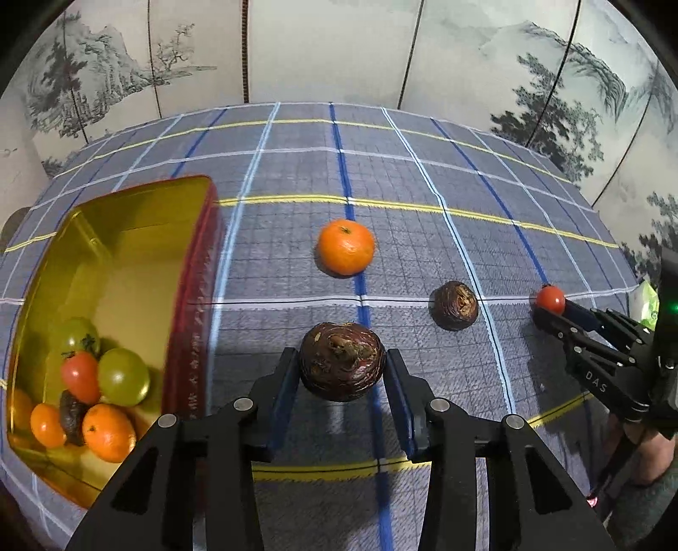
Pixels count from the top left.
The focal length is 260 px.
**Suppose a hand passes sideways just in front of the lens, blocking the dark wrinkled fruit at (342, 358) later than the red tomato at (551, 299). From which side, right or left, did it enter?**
right

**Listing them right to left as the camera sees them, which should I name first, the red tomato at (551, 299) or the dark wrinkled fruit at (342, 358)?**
the red tomato

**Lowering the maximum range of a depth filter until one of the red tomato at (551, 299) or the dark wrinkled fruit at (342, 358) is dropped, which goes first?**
the red tomato

